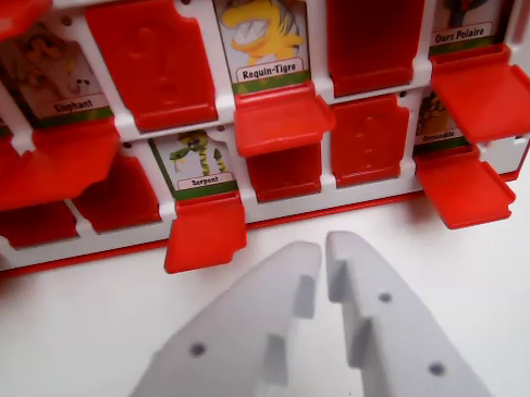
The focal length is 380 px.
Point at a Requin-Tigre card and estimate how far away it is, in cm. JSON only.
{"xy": [261, 33], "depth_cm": 11.1}
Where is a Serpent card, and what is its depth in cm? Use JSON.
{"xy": [195, 161], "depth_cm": 14.0}
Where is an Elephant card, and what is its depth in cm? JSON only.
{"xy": [51, 67], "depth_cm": 10.9}
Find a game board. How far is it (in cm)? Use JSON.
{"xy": [261, 203], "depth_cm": 14.9}
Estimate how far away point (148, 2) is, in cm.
9.5
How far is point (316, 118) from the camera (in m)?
0.103
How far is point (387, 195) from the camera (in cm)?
15.6
